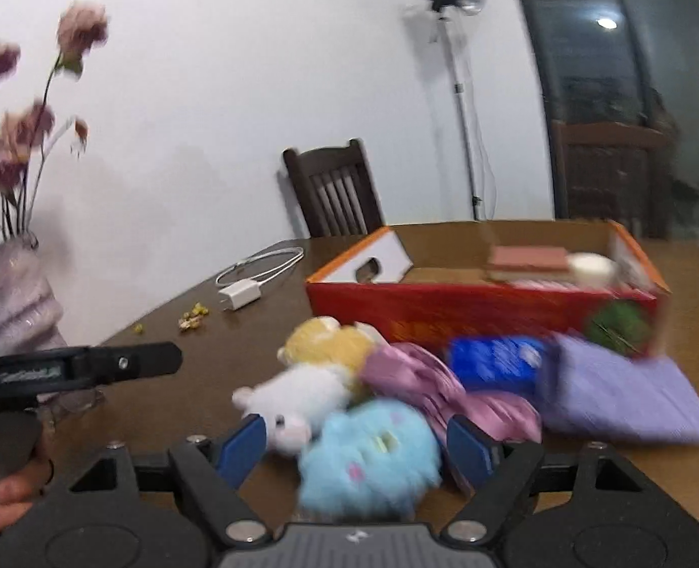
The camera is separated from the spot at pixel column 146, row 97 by 628 millimetres.
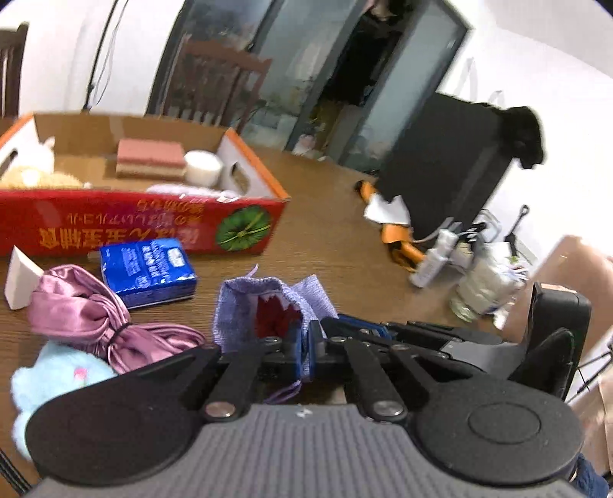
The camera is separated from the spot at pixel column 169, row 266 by 210 millimetres.
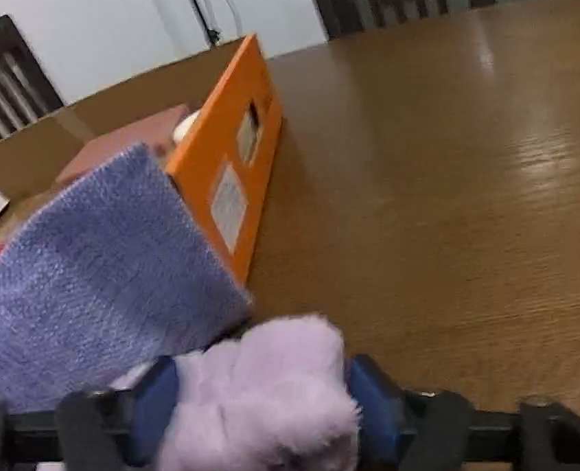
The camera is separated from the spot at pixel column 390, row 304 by 193 millimetres.
